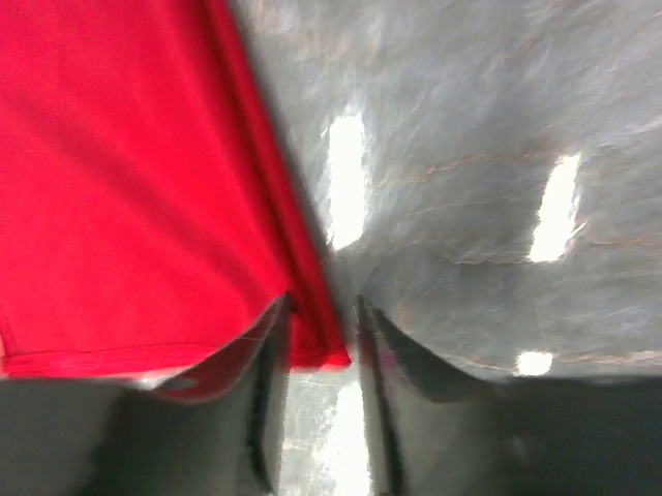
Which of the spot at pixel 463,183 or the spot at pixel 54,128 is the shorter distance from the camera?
the spot at pixel 463,183
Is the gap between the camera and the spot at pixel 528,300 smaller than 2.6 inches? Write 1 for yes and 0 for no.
0
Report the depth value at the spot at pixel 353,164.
5.5 inches
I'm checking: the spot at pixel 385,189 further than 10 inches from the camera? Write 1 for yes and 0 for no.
0
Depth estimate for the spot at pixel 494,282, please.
5.3 inches
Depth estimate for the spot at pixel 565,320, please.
5.1 inches
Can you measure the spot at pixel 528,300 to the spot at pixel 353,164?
2.9 inches
